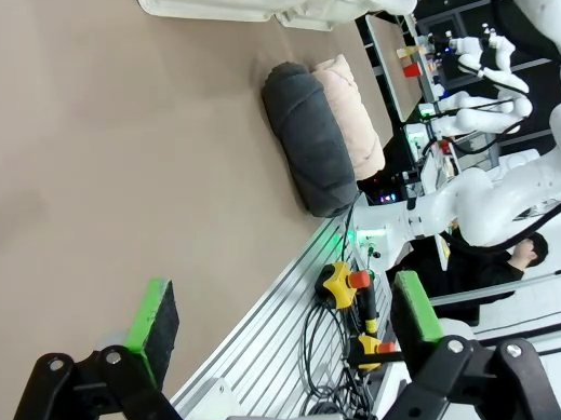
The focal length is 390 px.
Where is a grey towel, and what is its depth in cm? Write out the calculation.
Location: (309, 138)
Endpoints: (282, 150), (340, 127)
Size in pixels = √((340 - 282)² + (150 - 127)²) = 62 px
Actual size ≈ 8.1 cm
Distance from the camera = focal length · actual size / size in pixels = 390 · 8.1 / 62 = 51.0 cm
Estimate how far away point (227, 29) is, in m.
0.472
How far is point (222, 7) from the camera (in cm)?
42.3
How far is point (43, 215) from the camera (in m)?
0.224
